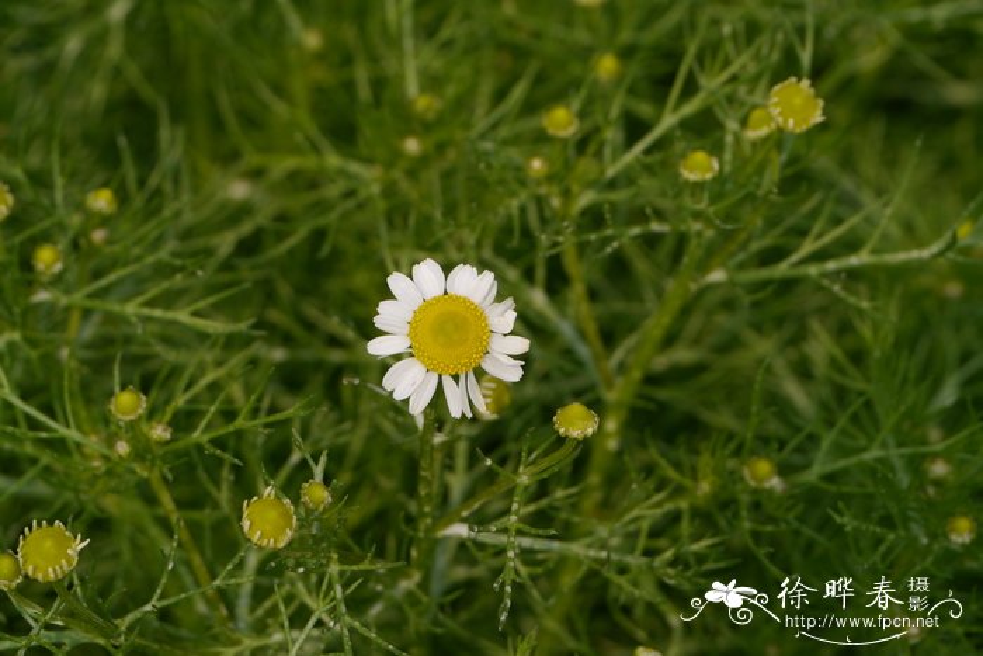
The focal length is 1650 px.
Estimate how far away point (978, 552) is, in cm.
23.5
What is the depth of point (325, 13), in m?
0.308
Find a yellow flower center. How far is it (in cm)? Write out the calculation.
Position in the image: (450, 335)
Endpoints: (413, 316), (486, 351)
Size in pixels = sqrt((486 - 413)**2 + (351 - 316)**2) = 81 px
Real size ~ 1.0 cm
Distance = focal length * real size / size in pixels = 1650 * 1.0 / 81 = 20.4 cm
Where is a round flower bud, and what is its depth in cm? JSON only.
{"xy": [48, 551], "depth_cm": 20.0}
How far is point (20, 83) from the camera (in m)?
0.306
